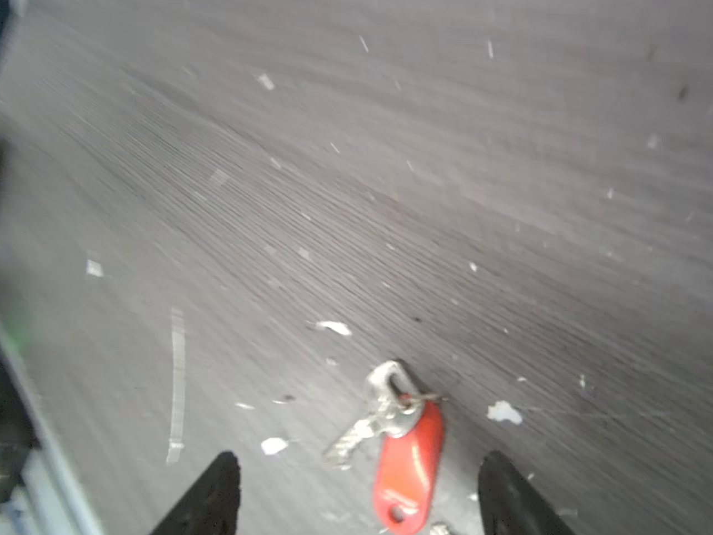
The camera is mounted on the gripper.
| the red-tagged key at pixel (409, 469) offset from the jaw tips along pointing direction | 3.0 centimeters |
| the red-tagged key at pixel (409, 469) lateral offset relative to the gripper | right by 2.0 centimeters |
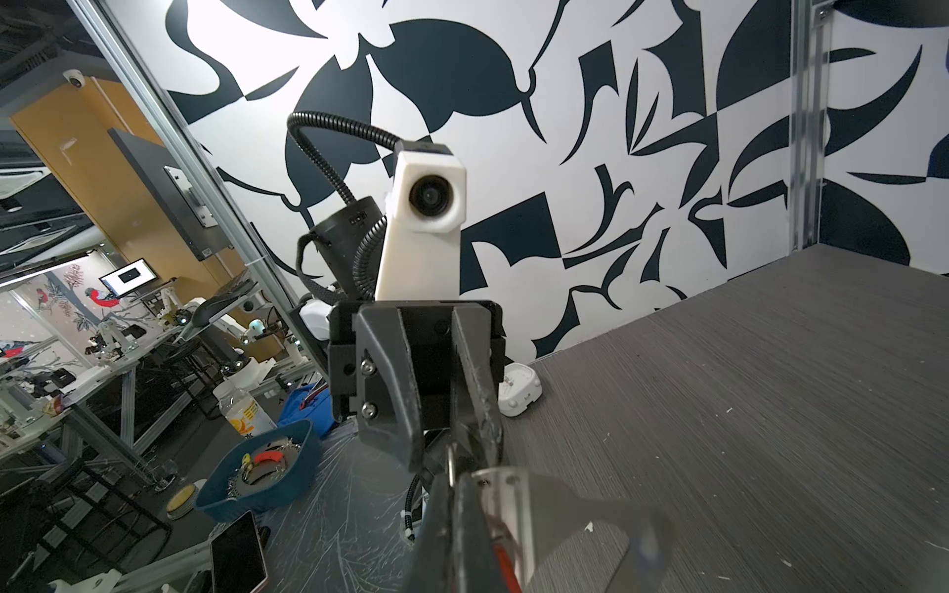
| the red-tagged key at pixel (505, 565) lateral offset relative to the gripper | right by 1.1 centimeters |
